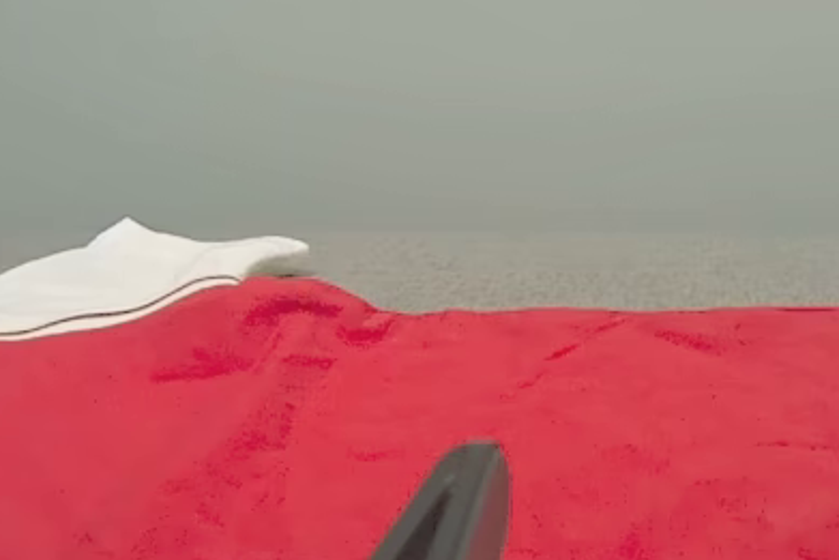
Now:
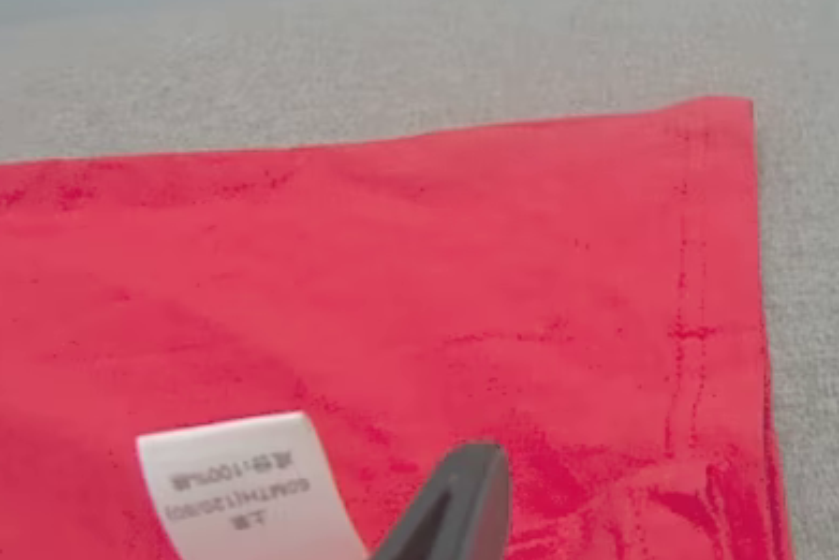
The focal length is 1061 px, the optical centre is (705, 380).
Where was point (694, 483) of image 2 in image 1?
out of view
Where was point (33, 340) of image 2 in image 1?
hidden
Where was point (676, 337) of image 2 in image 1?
out of view
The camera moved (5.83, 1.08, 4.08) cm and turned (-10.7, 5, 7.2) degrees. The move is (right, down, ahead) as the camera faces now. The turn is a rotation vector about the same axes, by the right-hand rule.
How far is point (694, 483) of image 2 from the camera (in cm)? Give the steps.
Match in image 1: out of view, so can't triangulate
Estimated depth ≈ 17.0 cm
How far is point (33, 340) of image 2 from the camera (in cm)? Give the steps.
Match in image 1: hidden, so can't triangulate
Estimated depth ≈ 23.0 cm
